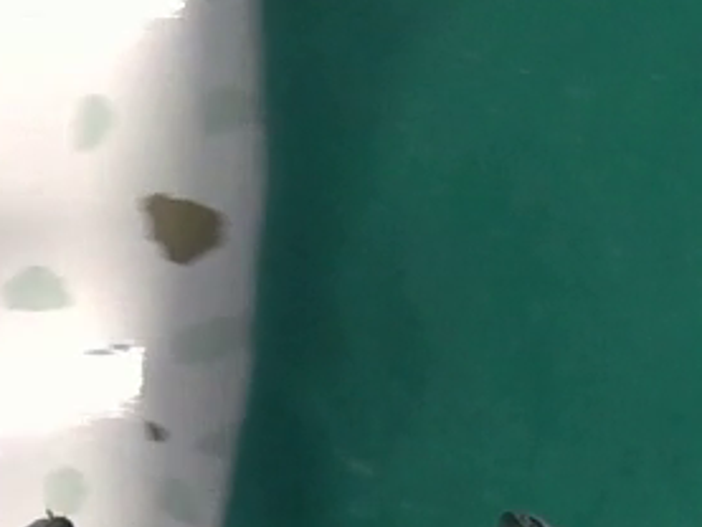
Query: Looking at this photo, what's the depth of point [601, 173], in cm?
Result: ~21.9 cm
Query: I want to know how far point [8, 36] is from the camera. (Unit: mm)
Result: ~198 mm
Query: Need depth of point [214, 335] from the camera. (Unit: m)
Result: ~0.230 m
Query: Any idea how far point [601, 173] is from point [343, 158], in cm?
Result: ~5.9 cm
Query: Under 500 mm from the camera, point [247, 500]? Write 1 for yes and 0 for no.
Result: 1
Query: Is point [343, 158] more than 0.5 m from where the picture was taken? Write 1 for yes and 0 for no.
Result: 0
